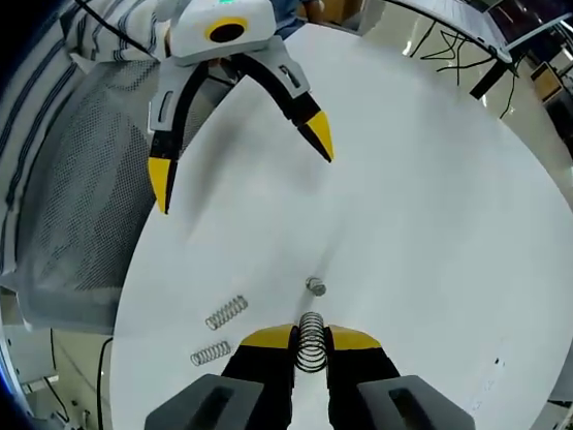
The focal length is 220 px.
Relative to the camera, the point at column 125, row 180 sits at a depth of 25 centimetres.
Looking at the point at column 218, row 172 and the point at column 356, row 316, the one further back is the point at column 218, row 172.
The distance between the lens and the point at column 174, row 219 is 25 centimetres.
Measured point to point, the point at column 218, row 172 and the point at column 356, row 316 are 23 centimetres apart.
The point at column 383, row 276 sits 22 centimetres from the camera.
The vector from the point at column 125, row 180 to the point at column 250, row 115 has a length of 20 centimetres.
